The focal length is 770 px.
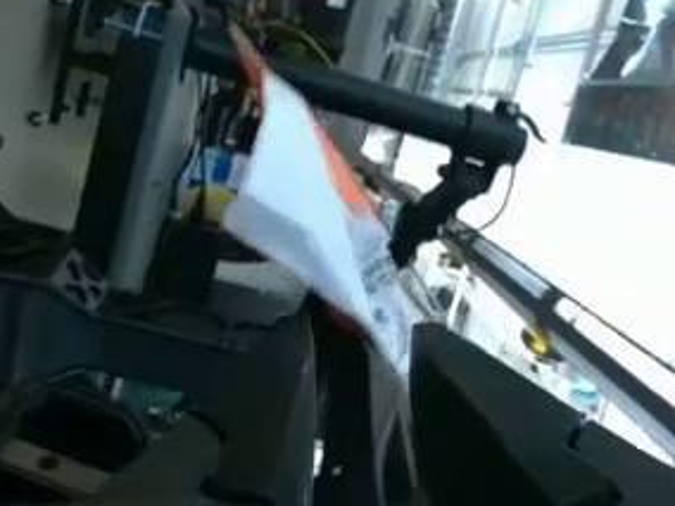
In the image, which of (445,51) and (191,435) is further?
(445,51)

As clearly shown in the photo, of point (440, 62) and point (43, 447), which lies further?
point (440, 62)

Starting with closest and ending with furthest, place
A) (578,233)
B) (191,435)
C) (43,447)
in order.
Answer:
1. (191,435)
2. (43,447)
3. (578,233)

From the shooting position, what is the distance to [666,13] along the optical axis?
3.677 metres

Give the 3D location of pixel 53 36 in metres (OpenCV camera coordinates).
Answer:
(-1.289, -0.980, 3.381)

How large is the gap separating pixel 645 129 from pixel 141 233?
3.109m

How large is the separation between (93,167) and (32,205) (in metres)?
2.929

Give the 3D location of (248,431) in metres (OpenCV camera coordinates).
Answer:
(-0.009, 0.017, 0.073)

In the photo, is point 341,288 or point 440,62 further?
point 440,62

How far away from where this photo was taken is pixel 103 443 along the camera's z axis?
0.734ft

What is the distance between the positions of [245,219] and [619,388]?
2.511 meters

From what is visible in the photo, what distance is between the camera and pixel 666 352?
119.88 inches

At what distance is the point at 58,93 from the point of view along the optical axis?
11.745ft

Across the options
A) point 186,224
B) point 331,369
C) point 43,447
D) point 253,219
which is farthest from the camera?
point 186,224

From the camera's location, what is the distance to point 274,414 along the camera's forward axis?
0.077 metres

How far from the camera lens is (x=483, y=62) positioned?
16.387ft

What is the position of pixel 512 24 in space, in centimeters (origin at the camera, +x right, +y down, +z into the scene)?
(110.9, -146.2, 491.0)

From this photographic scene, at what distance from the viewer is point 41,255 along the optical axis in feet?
1.393

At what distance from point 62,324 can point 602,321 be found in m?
2.596

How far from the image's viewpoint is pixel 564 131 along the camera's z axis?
411.3 centimetres

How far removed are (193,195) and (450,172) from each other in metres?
0.377

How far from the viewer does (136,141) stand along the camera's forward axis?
0.766 metres

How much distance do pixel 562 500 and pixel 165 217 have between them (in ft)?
3.108
